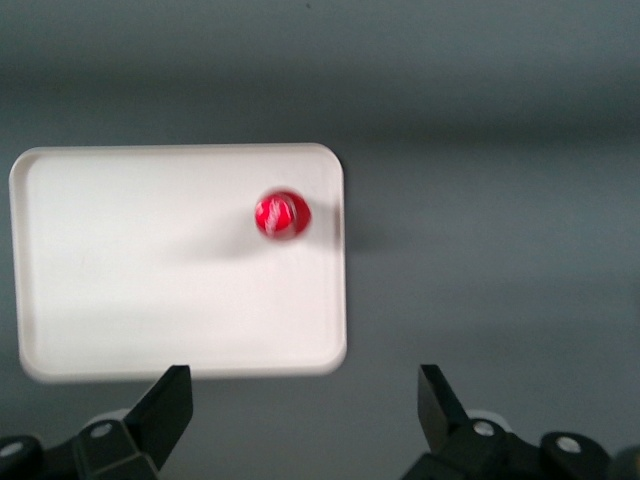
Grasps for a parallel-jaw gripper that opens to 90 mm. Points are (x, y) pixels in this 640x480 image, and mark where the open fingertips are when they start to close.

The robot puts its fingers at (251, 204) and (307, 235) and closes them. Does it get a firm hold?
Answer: Yes

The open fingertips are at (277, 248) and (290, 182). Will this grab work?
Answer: Yes

